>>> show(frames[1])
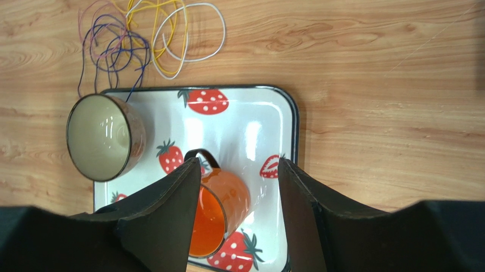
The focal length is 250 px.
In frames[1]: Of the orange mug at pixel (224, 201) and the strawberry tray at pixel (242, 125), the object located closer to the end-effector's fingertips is the orange mug.
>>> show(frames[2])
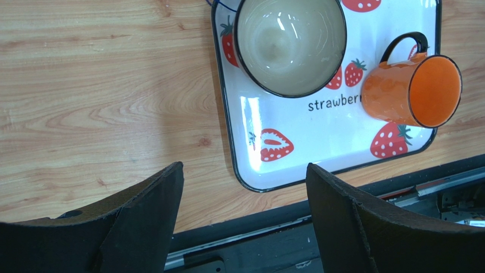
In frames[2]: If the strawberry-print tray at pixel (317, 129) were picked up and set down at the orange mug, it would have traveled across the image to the right.
